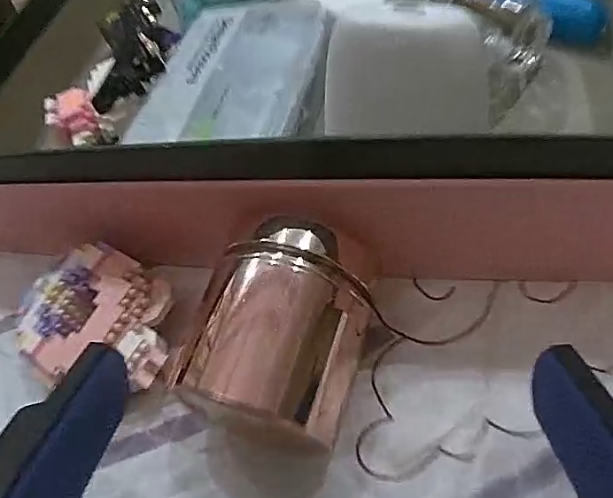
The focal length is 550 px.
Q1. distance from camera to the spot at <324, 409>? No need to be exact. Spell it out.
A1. Thirteen centimetres.

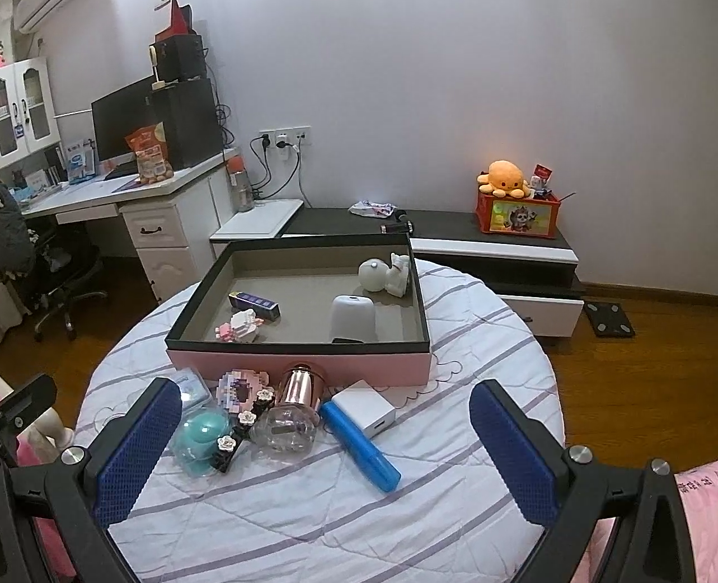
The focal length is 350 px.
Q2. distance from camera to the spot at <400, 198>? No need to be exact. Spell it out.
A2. One hundred fifty centimetres.

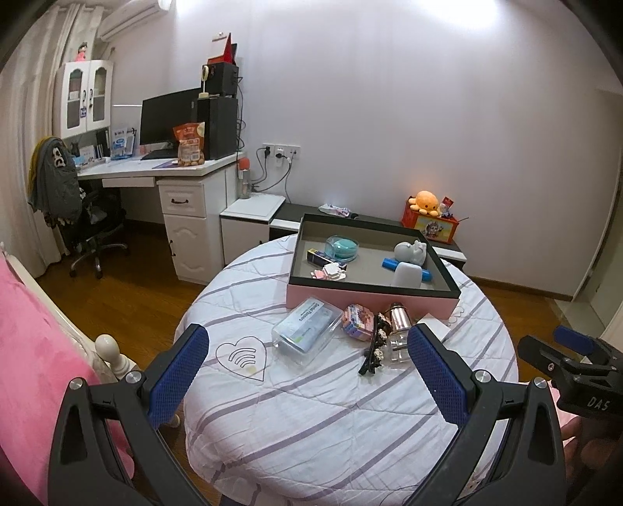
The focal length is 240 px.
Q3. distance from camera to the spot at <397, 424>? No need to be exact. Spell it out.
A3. Twenty-one centimetres.

